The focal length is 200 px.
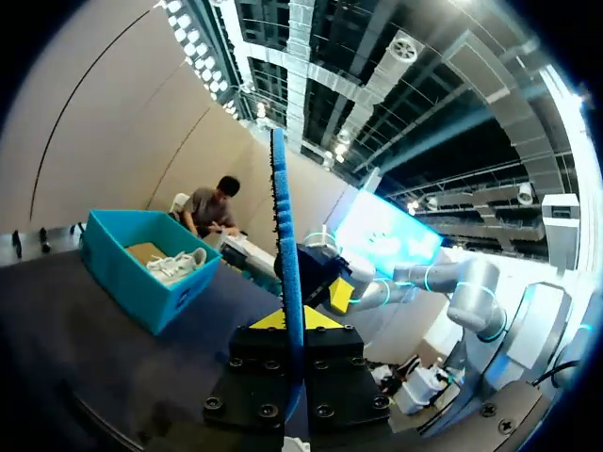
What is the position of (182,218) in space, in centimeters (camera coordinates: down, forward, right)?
(-11.9, 173.6, -116.4)

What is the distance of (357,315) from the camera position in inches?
85.33

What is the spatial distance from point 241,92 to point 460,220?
9.24 metres

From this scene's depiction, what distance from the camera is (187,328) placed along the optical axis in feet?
1.32

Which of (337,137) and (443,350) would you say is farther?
(337,137)

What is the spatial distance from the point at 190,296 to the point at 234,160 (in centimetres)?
241.7

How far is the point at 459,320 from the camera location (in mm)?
318

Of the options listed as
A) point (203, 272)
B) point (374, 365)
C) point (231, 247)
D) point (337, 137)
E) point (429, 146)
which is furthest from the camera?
point (337, 137)

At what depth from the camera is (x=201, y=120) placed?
187.0 cm

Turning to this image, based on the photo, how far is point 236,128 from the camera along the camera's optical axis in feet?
7.46

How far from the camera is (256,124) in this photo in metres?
6.90

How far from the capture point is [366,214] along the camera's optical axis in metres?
1.91

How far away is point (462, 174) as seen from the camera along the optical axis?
13.361 feet

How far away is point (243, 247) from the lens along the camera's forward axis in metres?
1.82

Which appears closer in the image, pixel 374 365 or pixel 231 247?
pixel 231 247

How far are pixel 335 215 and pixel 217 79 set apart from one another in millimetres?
6351

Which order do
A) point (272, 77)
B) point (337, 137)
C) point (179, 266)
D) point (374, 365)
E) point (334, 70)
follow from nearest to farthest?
point (179, 266) < point (374, 365) < point (334, 70) < point (272, 77) < point (337, 137)

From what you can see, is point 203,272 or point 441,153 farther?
point 441,153

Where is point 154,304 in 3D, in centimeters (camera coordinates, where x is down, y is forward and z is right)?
(14.5, 29.6, -28.4)

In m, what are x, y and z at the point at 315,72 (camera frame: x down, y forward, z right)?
(-3.943, 3.777, 0.387)

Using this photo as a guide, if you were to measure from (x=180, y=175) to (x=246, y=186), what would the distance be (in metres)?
0.88

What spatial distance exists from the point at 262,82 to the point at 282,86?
31.05 inches

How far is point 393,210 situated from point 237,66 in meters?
6.58
